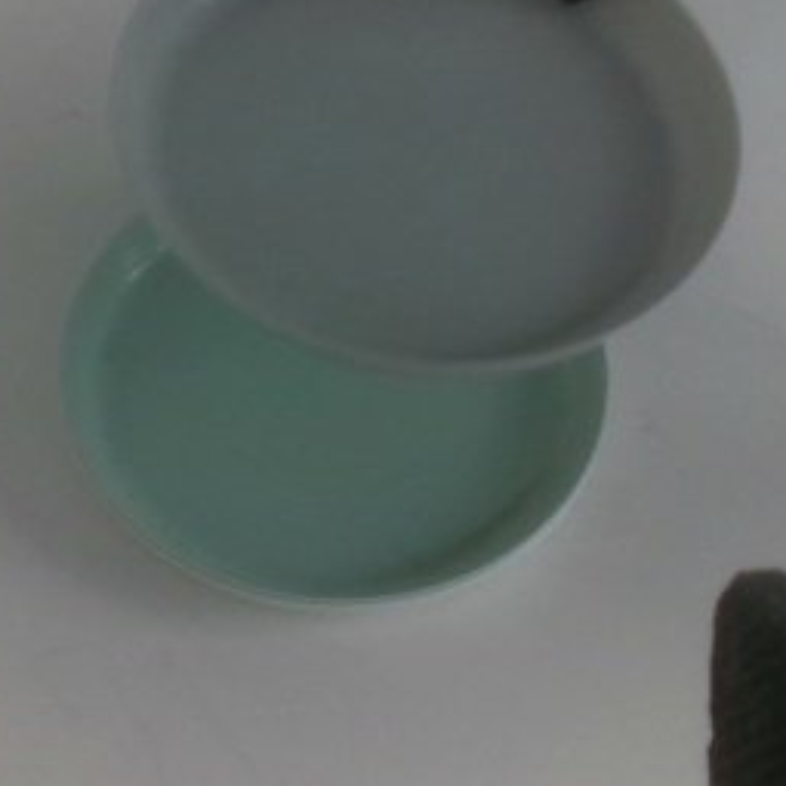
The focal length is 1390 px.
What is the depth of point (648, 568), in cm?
45.5
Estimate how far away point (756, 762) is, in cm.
11.0
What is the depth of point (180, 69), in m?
0.44
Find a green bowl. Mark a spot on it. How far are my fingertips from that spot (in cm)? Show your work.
Where the fingertips would meet: pixel (301, 697), depth ≈ 11.9 cm
Green bowl: pixel (334, 482), depth ≈ 46.1 cm
Forward = object depth - fingertip depth = 46.1 - 11.9 = 34.2 cm
Right of the fingertips ≈ 2.2 cm
Down from the fingertips ≈ 1.8 cm
Straight-line distance = √(forward² + right² + down²) = √(34.2² + 2.2² + 1.8²) = 34.3 cm
